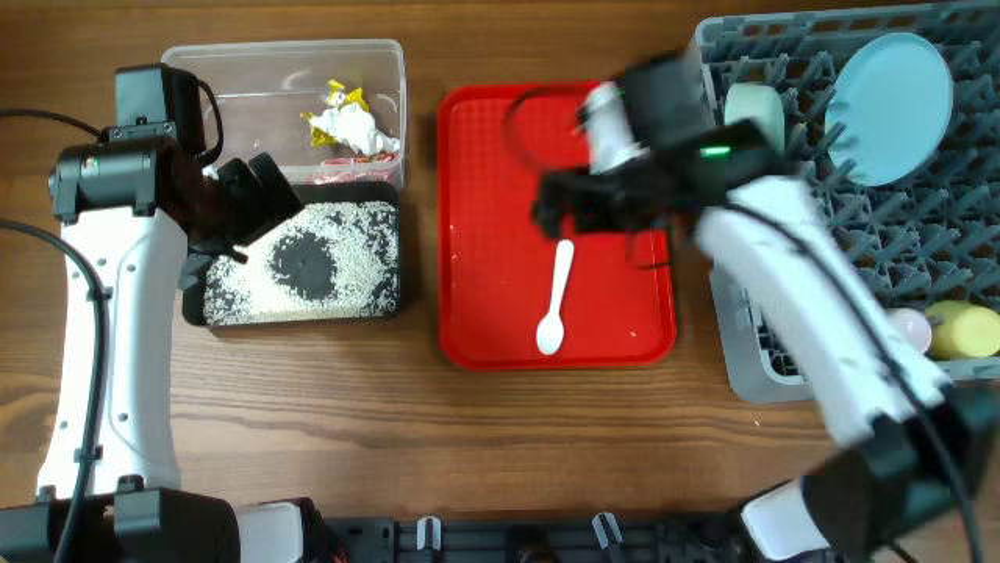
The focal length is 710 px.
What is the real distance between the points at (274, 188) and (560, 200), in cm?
26.9
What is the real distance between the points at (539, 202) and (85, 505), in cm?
46.2
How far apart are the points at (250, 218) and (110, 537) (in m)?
0.30
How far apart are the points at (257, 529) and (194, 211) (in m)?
0.26
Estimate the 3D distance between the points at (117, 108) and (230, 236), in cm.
14.9
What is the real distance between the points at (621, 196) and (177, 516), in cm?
42.6
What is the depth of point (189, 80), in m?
0.56
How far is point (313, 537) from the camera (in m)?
0.70
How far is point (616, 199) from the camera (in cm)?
64.2
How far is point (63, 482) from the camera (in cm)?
39.3
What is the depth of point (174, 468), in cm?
43.2
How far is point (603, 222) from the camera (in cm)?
66.1
